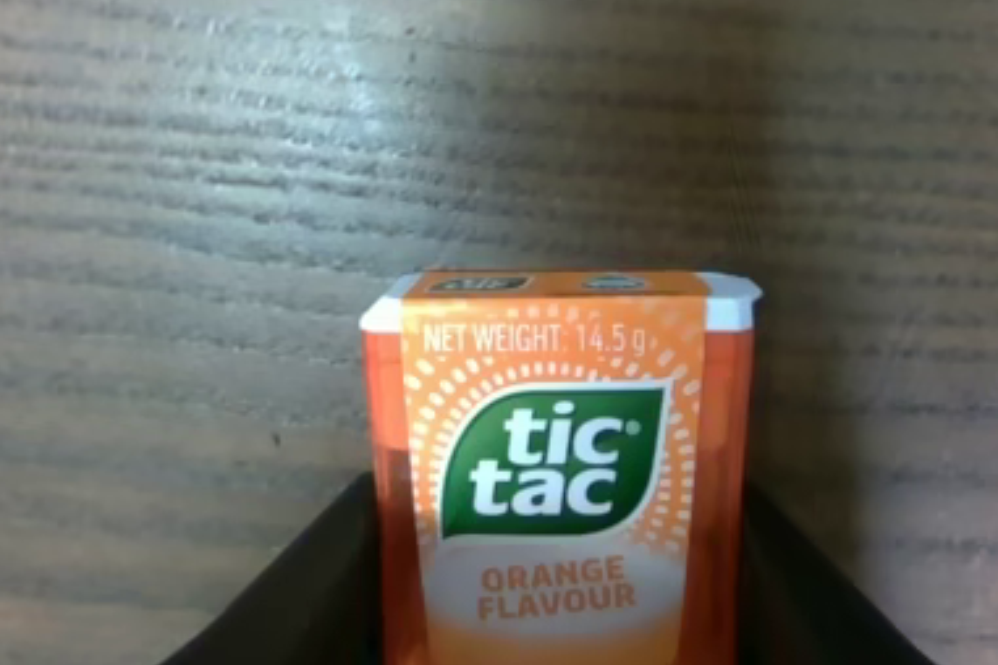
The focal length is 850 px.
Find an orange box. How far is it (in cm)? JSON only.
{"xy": [556, 378], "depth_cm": 7.4}
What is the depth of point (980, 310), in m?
0.097
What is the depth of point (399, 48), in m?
0.095
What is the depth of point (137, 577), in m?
0.100
